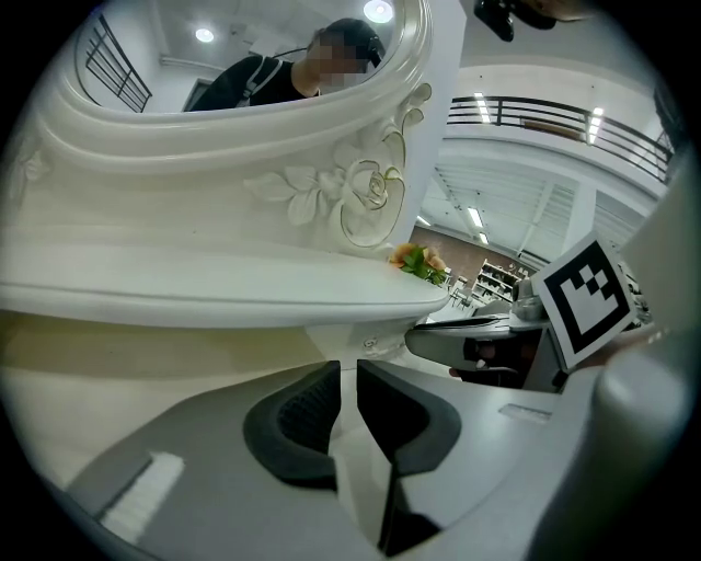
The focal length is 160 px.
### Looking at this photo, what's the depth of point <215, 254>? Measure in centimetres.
Approximately 9.4 cm

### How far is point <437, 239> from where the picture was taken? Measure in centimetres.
Approximately 434.7 cm

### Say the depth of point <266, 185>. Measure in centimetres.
Approximately 13.7 cm

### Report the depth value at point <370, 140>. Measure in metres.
Approximately 0.172 m

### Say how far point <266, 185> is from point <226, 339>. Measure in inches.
Approximately 6.0 in

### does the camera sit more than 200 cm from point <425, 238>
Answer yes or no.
Yes

